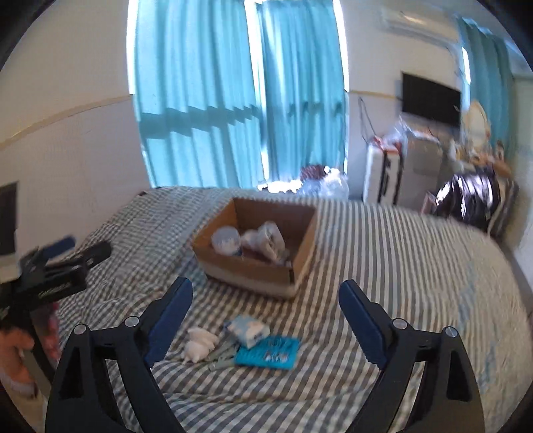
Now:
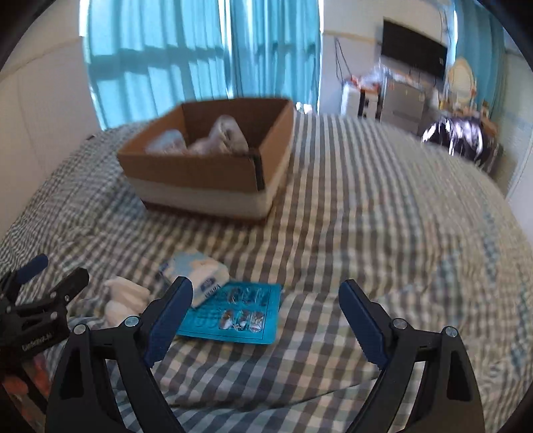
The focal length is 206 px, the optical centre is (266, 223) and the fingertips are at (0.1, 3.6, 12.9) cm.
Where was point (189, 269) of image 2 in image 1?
[246, 327]
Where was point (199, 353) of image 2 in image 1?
[249, 373]
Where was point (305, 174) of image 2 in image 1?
[323, 264]
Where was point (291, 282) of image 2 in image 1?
[306, 337]
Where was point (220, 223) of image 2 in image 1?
[263, 297]
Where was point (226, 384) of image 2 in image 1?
[264, 389]
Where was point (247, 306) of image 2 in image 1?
[279, 349]
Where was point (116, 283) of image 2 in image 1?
[195, 331]
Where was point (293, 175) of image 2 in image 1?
[315, 264]
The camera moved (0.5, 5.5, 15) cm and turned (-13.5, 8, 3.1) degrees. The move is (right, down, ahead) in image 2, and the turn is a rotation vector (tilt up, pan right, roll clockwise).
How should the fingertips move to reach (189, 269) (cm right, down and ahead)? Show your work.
In image 1: (246, 327)
Lens distortion: too large to triangulate
Estimated depth ≈ 19.4 cm
Right of the camera ≈ -7.7 cm
Down from the camera ≈ 4.6 cm
Offset = (right, down, depth) - fingertips = (-7.7, 4.6, 19.4) - (0.1, 3.6, 12.9) = (-7.8, 1.0, 6.5) cm
Between the fingers? no
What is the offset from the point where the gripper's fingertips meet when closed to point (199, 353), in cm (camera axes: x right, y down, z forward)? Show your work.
In image 1: (249, 373)
Lens distortion: too large to triangulate
Estimated depth ≈ 14.9 cm
Right of the camera ≈ -5.9 cm
Down from the camera ≈ 11.5 cm
Offset = (right, down, depth) - fingertips = (-5.9, 11.5, 14.9) - (0.1, 3.6, 12.9) = (-6.0, 7.9, 2.0) cm
Between the fingers? no
